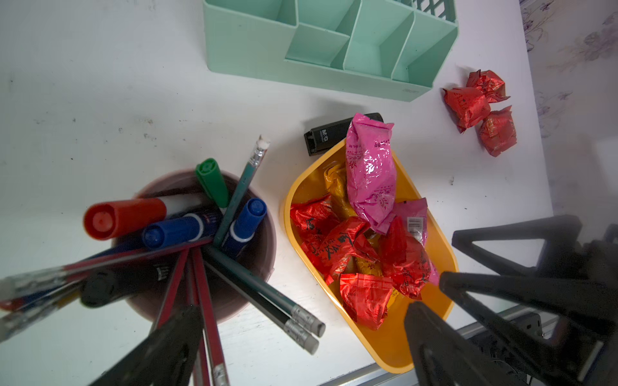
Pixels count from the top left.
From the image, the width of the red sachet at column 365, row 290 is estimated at 4.5 cm.
